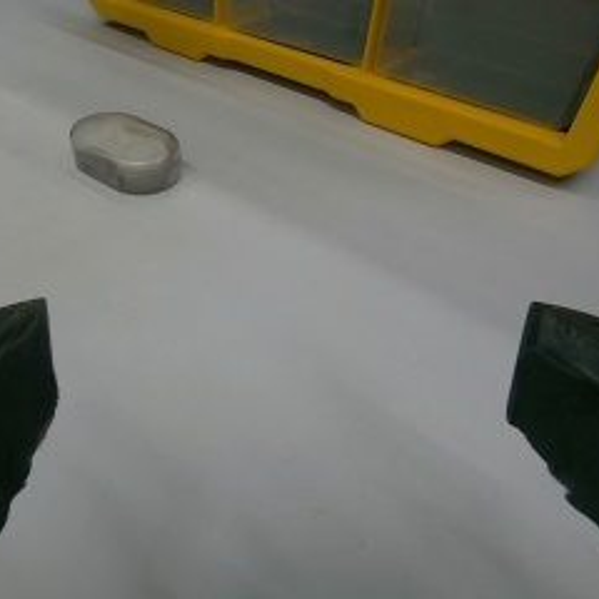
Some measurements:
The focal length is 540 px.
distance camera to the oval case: 273 millimetres.
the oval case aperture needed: 57 millimetres.
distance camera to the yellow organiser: 305 millimetres.
